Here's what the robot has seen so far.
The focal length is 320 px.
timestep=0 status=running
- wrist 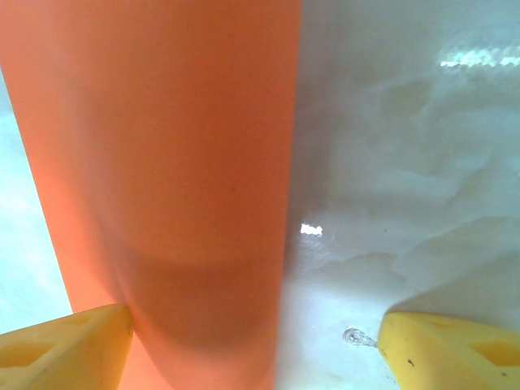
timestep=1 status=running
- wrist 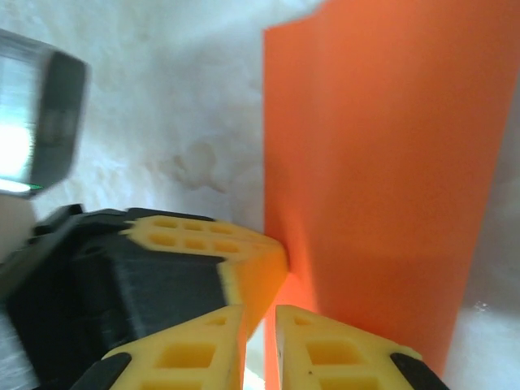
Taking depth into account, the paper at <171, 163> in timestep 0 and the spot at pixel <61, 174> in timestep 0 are 1.5 in apart.
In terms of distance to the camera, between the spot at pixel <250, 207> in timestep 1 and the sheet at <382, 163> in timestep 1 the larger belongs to the spot at pixel <250, 207> in timestep 1.
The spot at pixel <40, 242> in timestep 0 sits 4.3 in from the camera.
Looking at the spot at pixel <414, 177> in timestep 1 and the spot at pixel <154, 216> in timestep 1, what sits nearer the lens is the spot at pixel <414, 177> in timestep 1.
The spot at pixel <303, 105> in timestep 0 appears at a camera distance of 2.7 in.
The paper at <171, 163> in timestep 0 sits 2.6 in from the camera.
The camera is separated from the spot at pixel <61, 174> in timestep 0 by 3.3 in.
